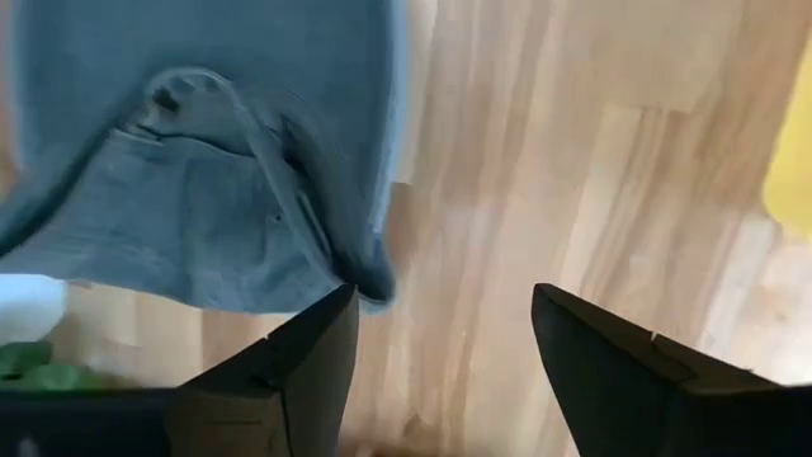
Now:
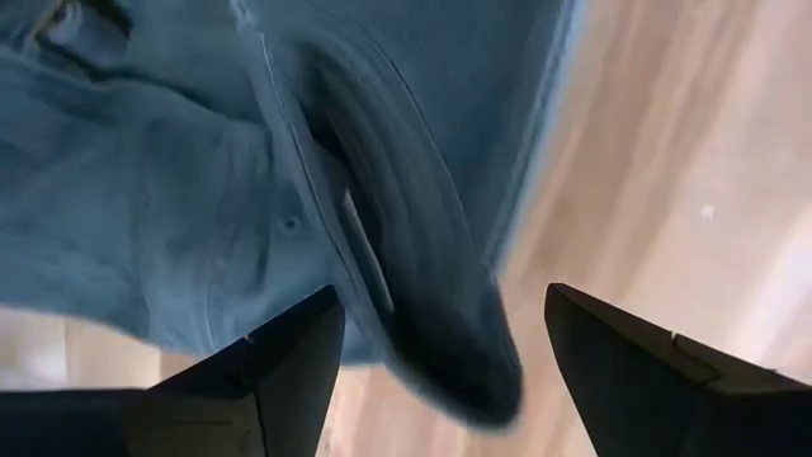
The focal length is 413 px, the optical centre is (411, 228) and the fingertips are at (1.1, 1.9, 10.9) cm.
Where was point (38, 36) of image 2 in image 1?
[138, 124]
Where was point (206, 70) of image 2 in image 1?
[220, 128]
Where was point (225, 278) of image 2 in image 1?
[243, 253]
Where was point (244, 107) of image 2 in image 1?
[246, 147]
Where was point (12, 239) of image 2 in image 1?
[109, 238]
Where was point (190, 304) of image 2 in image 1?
[220, 274]
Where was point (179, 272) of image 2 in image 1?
[213, 253]
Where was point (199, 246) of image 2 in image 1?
[224, 236]
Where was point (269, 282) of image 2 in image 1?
[268, 254]
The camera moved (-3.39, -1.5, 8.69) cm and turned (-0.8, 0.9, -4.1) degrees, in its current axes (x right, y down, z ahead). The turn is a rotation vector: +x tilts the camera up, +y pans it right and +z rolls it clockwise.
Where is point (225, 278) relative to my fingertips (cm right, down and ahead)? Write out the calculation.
In image 1: (243, 253)
Lens distortion: small
With the camera's turn undone = (243, 253) rotated by (0.8, -0.9, 4.1) degrees = (234, 235)
Disparity in y = 235 - 278 = -43 px
Pixels from centre = 235 - 228 = 7 px
Depth = (focal length · move down - pixels from centre · move ahead) / disparity = (413 · (-1.5) - 7 · 8.69) / (-43) = (-619.5 - 60.83) / (-43) = -680.33 / (-43) = 15.8 cm
Right of the camera = (x - centre x) · depth / focal length = (225 - 411) · 15.8 / 413 = -7.1 cm
Down from the camera = (y - centre y) · depth / focal length = (278 - 228) · 15.8 / 413 = 1.9 cm
From the fingertips = (right, down, depth) - fingertips = (-7.1, 1.9, 15.8) - (1.1, 1.9, 10.9) = (-8.2, 0.0, 4.9) cm
If I closed now, would that point be between the fingertips? no
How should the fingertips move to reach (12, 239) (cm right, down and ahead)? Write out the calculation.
In image 1: (109, 238)
Lens distortion: small
With the camera's turn undone = (109, 238) rotated by (0.8, -0.9, 4.1) degrees = (99, 210)
Disparity in x = 99 - 12 = 87 px
Pixels from centre = 99 - 411 = -312 px
Depth = (focal length · move right - pixels from centre · move ahead) / disparity = (413 · (-3.39) - (-312) · 8.69) / 87 = (-1400.07 - (-2711.28)) / 87 = 1311.21 / 87 = 15.1 cm
Right of the camera ≈ -14.8 cm
Down from the camera ≈ 0.4 cm
From the fingertips = (right, down, depth) - fingertips = (-14.8, 0.4, 15.1) - (1.1, 1.9, 10.9) = (-15.9, -1.5, 4.2) cm
If I closed now, would that point be between the fingertips? no
